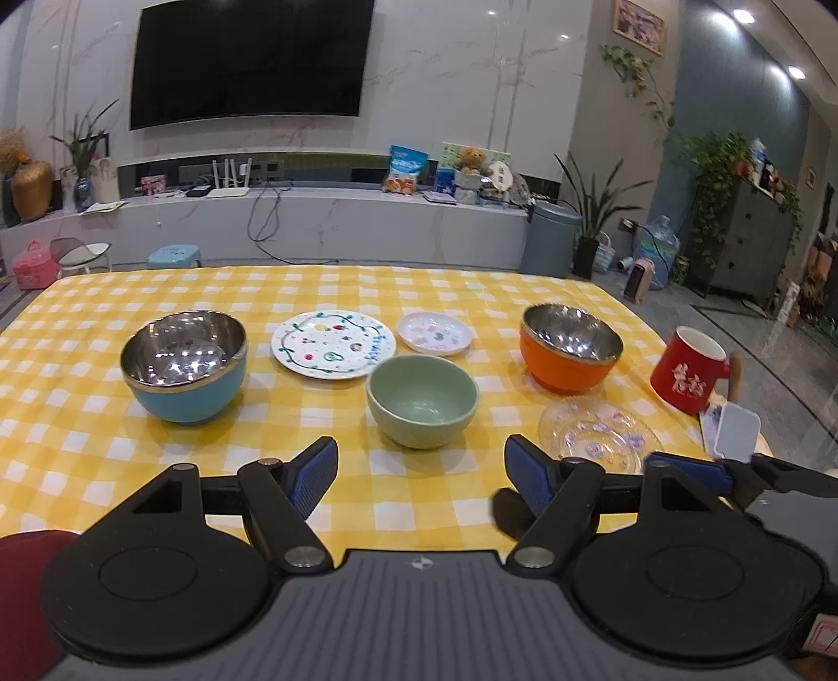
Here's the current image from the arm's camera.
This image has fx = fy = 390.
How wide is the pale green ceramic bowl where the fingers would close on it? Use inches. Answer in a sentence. Width-wise, the pale green ceramic bowl comes in at 3.9 inches.
